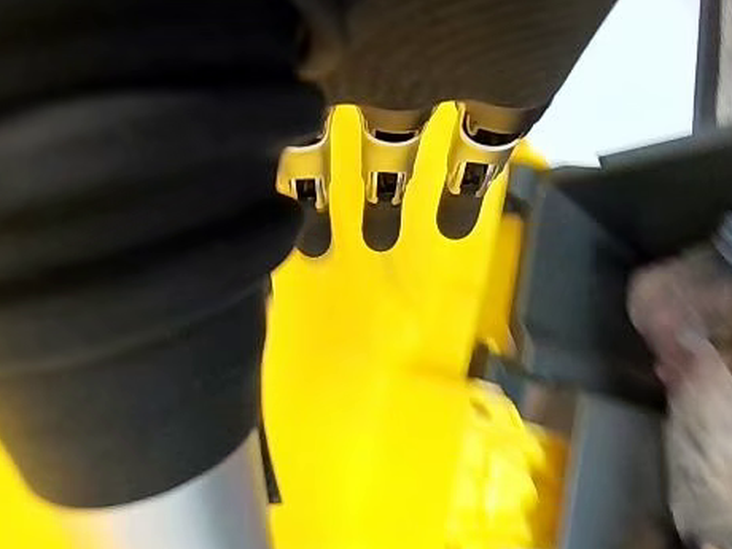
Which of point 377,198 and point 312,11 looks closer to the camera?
point 312,11

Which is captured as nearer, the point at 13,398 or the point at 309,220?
the point at 13,398

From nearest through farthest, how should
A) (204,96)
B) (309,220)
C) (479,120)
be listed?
1. (204,96)
2. (479,120)
3. (309,220)

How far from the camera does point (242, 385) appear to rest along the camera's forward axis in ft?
0.209

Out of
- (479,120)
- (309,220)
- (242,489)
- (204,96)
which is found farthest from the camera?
(309,220)

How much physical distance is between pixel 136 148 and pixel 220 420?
35 mm

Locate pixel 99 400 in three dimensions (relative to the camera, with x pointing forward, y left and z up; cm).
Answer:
(5.3, 3.0, -1.4)

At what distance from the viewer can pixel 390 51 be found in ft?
0.218

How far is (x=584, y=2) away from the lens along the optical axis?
0.060 meters

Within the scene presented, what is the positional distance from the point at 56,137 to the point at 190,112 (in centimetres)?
1.2

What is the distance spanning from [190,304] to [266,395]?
129 mm

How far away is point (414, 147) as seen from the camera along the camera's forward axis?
13.5cm

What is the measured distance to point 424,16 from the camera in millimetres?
60

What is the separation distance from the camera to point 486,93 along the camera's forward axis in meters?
0.078

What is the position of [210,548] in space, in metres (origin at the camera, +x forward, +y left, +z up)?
(0.064, 0.021, -0.036)

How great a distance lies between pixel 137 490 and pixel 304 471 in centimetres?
13.0

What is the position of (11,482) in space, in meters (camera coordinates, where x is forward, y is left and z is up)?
(0.162, 0.121, -0.071)

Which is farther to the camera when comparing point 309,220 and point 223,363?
point 309,220

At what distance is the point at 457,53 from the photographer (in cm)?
6.7

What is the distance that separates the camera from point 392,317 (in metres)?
0.197

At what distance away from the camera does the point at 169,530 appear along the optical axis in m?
0.061

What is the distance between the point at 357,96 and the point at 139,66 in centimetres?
4.1
